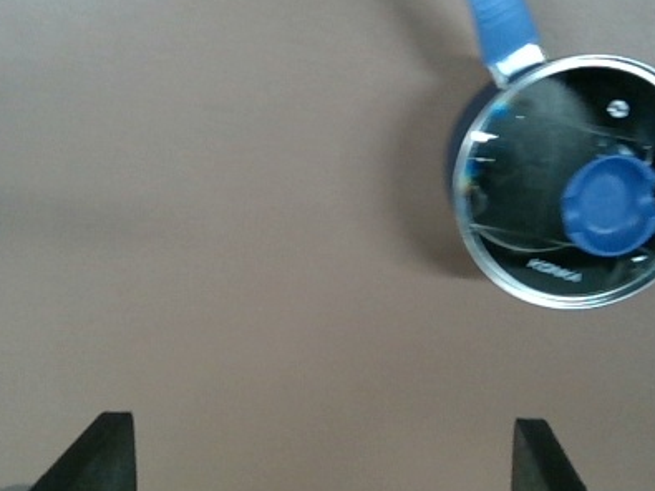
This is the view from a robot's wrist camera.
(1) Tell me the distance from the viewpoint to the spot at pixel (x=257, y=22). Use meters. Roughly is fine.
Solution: The camera is 0.47 meters from the spot at pixel (x=257, y=22).
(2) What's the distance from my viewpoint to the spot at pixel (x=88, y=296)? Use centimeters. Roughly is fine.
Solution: 54 centimeters.
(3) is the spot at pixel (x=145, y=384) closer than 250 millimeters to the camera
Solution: no
